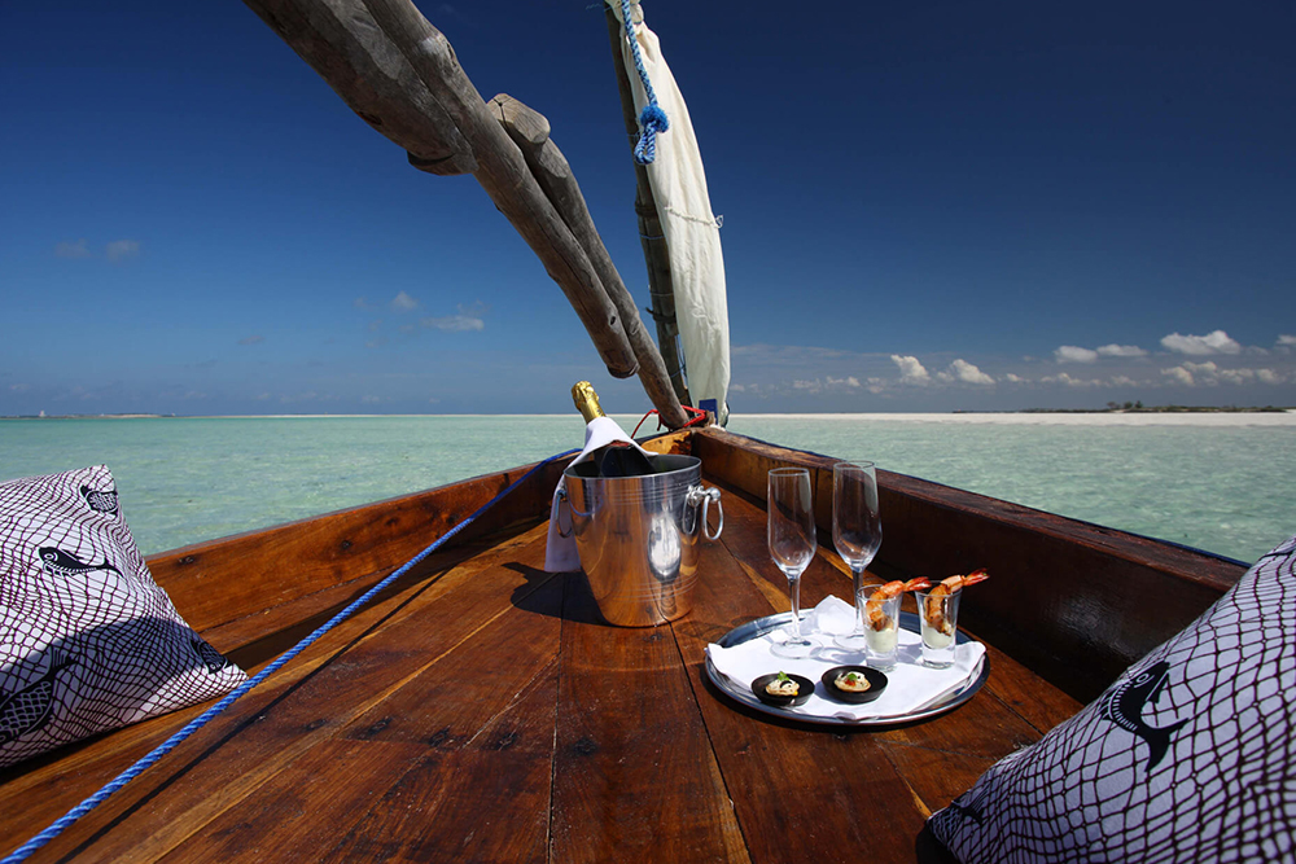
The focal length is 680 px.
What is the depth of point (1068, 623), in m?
0.729
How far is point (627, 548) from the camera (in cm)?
87.7
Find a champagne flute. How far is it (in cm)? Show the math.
Position in the image: (792, 544)
Edges: (789, 468), (795, 657)
Apparent size = √((795 - 789)² + (657 - 468)²) = 189 px
Real size ≈ 21.7 cm
Distance from the camera = focal length × real size / apparent size = 680 × 21.7 / 189 = 78.1 cm
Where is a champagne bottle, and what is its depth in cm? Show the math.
Position in the image: (614, 450)
Edges: (574, 386), (634, 476)
Apparent size = √((634 - 574)² + (476 - 386)²) = 108 px
Real size ≈ 17.5 cm
Distance from the camera = focal length × real size / apparent size = 680 × 17.5 / 108 = 110.2 cm
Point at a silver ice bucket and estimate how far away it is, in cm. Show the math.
Position in the image: (640, 536)
Edges: (640, 626), (656, 456)
Apparent size = √((656 - 640)² + (626 - 456)²) = 171 px
Real size ≈ 22.3 cm
Distance from the camera = focal length × real size / apparent size = 680 × 22.3 / 171 = 88.7 cm
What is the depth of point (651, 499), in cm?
86.8
